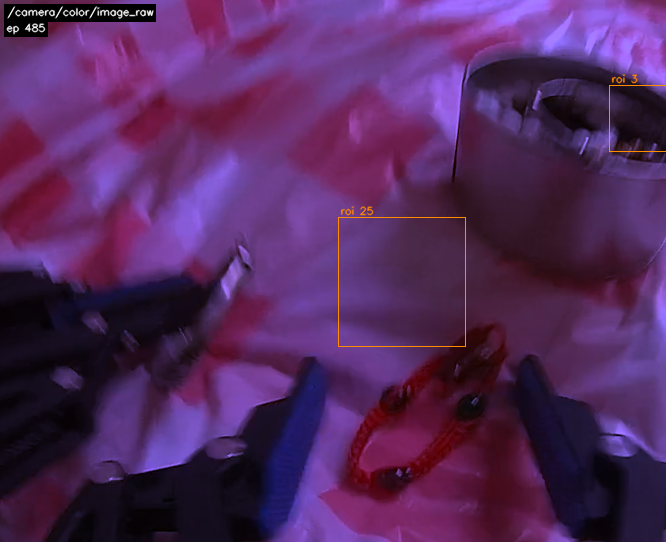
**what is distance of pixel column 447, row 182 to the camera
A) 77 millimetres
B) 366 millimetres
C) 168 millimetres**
C

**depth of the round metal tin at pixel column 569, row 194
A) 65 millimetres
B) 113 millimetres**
B

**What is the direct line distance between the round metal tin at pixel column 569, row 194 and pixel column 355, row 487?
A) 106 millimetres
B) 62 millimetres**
A

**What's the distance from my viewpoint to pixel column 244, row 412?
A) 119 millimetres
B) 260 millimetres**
A

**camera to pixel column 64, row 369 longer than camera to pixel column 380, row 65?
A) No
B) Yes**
A

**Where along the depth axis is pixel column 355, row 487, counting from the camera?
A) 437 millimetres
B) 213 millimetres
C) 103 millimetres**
C

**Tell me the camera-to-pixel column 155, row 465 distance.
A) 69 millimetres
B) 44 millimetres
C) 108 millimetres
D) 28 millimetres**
C

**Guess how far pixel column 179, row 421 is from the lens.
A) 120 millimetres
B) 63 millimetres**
A

